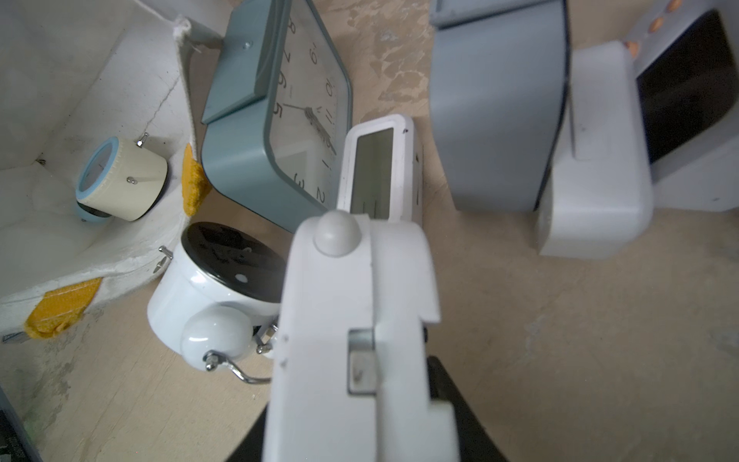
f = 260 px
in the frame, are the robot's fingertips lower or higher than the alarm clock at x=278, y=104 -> Lower.
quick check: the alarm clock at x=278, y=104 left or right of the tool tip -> Left.
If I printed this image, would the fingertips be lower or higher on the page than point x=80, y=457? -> Higher.
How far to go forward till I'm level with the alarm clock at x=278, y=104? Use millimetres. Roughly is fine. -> Approximately 95 mm.
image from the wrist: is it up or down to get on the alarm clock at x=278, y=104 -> Up.
